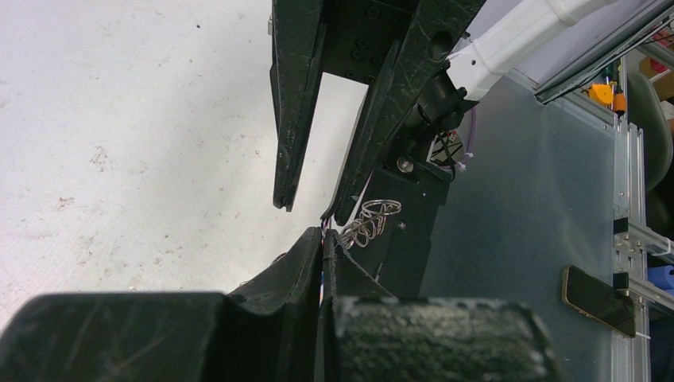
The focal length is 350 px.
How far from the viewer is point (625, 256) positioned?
668 mm

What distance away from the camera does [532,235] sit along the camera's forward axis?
2.041 feet

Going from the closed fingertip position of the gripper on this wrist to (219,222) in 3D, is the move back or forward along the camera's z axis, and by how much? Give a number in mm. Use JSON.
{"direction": "forward", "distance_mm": 320}

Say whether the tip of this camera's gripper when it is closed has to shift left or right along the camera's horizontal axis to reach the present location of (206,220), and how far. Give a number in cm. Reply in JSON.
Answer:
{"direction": "left", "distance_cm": 16.9}

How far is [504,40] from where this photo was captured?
1.398 feet

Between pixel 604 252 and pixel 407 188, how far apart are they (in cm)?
43.2

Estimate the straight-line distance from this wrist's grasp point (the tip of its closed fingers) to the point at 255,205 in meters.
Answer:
0.360

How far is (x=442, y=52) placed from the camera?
0.393 feet

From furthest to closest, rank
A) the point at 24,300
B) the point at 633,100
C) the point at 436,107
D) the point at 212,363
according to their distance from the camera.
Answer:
the point at 633,100
the point at 436,107
the point at 24,300
the point at 212,363

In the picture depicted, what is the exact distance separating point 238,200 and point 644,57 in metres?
1.284

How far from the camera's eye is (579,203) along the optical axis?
686 mm

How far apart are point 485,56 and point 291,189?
0.408 meters

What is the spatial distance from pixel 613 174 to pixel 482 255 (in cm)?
43.4

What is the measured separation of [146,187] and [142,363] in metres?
0.488

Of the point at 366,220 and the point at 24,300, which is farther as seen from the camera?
the point at 366,220

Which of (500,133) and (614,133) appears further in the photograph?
(614,133)

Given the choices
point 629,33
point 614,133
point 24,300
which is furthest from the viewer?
point 614,133

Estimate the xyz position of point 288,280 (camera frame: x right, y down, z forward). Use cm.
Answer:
(-1.2, 2.2, 8.7)

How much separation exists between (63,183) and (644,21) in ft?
2.997

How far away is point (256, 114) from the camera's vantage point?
54.2 cm

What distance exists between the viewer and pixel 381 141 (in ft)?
0.437

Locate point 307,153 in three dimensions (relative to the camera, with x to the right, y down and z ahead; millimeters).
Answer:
(-43, -65, 544)

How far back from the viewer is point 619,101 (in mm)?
864

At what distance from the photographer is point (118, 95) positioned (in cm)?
48.8

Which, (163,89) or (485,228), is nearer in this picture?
(163,89)

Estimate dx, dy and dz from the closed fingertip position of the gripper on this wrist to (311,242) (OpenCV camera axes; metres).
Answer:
(-0.003, 0.000, -0.028)

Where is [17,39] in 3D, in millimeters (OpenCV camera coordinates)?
(-442, -217, 474)
